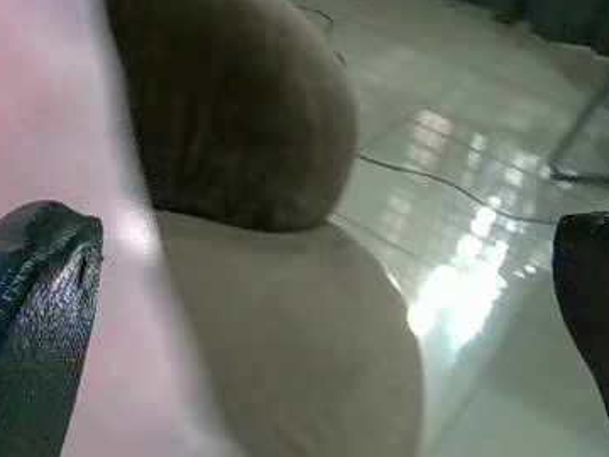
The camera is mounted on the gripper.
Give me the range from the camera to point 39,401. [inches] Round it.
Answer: 3 in
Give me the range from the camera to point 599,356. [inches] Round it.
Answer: 4 in
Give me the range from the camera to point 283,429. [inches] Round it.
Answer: 22 in
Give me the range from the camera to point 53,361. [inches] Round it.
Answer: 3 in
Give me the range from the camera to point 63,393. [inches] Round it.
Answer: 4 in
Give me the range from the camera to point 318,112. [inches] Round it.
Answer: 28 in
